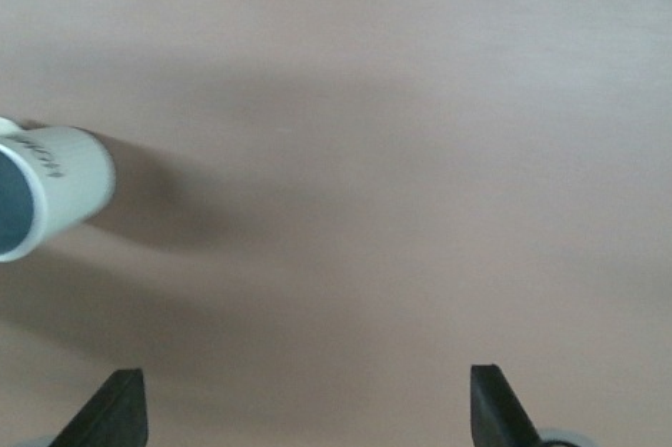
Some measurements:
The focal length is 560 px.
Input: The gripper should point straight at the cup at (x=12, y=187). How far must it move in each in-plane direction (cm)?
Output: left 23.7; up 2.0
Input: In the direction the fingers point, how far is the cup at (x=12, y=187) ahead of the jaws (cm)?
Output: 25.3
